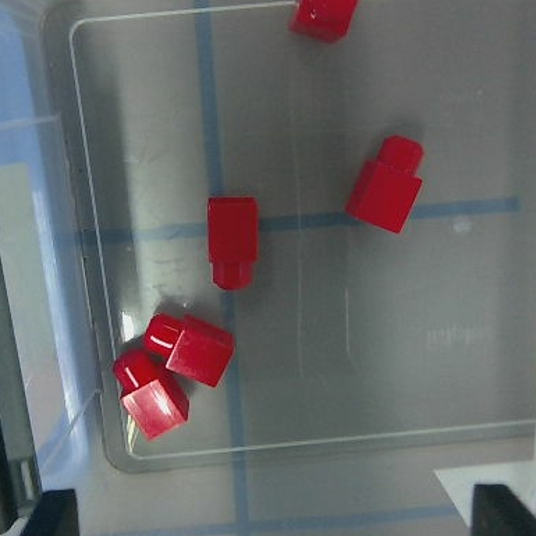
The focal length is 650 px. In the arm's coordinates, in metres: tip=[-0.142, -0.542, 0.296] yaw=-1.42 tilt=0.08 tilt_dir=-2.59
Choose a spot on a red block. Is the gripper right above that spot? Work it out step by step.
Red block: at (196, 348)
Spot straight below the gripper: (230, 285)
Error right in the picture ≈ -0.022 m
Error up in the picture ≈ -0.040 m
Picture right, in the arm's axes = (cos(yaw), sin(yaw)) = (cos(-1.42), sin(-1.42)) = (0.150, -0.989)
Picture up, in the arm's axes = (-sin(yaw), cos(yaw)) = (0.989, 0.150)
Move = error right · picture right + error up · picture up = -0.022 · (0.150, -0.989) + (-0.040) · (0.989, 0.150) = (-0.043, 0.016) m
Target = tip + move = (-0.142, -0.542) + (-0.043, 0.016) = (-0.185, -0.526) m
Distance to move = √((-0.043)² + 0.016²) = 0.046 m
Lined up (within 0.02 m)? 0.046 ≥ 0.02, so no
